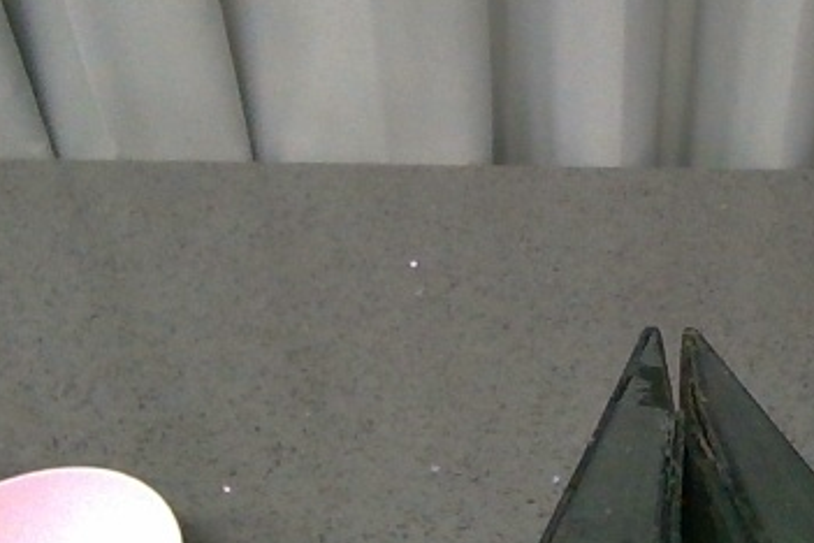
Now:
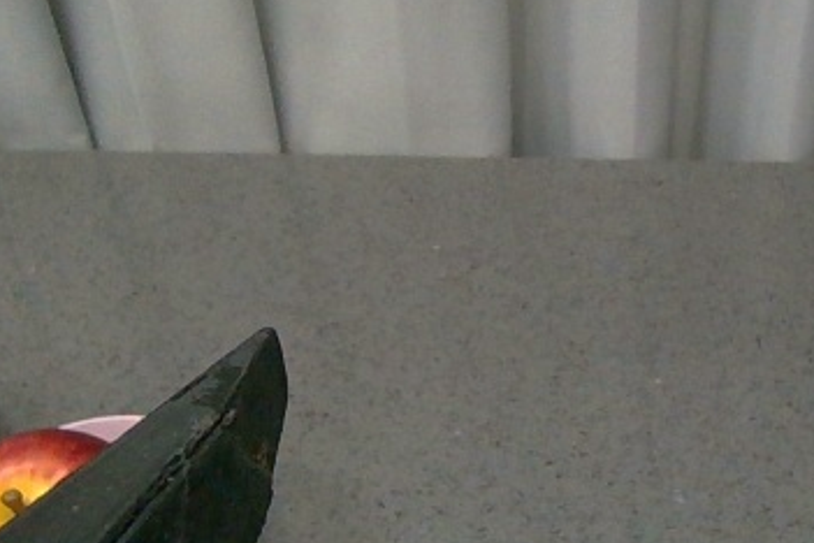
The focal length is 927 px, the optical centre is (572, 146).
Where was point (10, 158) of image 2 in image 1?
out of view
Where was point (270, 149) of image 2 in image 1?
[240, 157]
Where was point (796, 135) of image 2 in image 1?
[789, 142]
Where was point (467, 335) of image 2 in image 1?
[444, 360]
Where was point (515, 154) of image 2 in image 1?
[497, 162]
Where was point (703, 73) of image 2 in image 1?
[693, 77]
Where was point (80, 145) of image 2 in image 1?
[39, 153]
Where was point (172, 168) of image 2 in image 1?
[137, 178]
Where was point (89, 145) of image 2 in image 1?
[49, 153]
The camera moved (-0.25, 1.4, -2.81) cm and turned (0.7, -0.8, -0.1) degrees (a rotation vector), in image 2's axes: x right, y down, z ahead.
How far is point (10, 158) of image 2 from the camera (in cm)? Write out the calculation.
Same point in image 1: out of view, so can't triangulate
Estimated depth ~ 69.3 cm
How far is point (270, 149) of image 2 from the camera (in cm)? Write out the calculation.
Same point in image 1: (240, 157)
Lens distortion: small
With the camera's turn undone = (240, 157) rotated by (-0.7, 0.8, 0.1) degrees = (254, 168)
Shift in y = 168 - 149 = 19 px
Pixels from centre = 168 - 146 = 22 px
Depth = (focal length * move down - pixels from centre * move ahead) / shift = (927 * 1.4 - 22 * (-2.81)) / 19 = (1297.8 - (-61.82)) / 19 = 1359.62 / 19 = 71.6 cm
